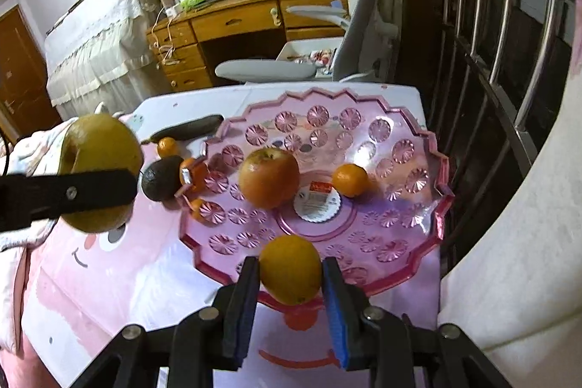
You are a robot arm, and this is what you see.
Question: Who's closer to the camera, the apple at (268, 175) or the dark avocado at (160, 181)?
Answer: The apple.

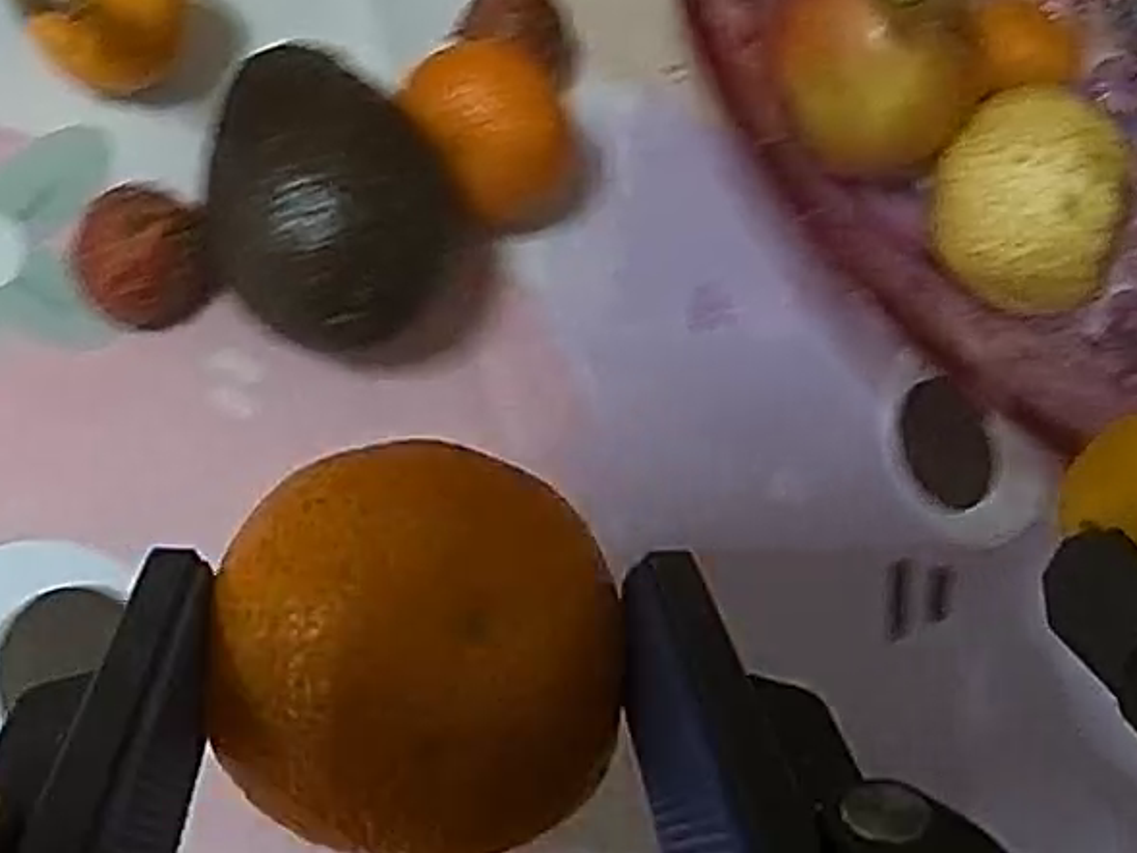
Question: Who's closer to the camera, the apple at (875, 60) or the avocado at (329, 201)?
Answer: The avocado.

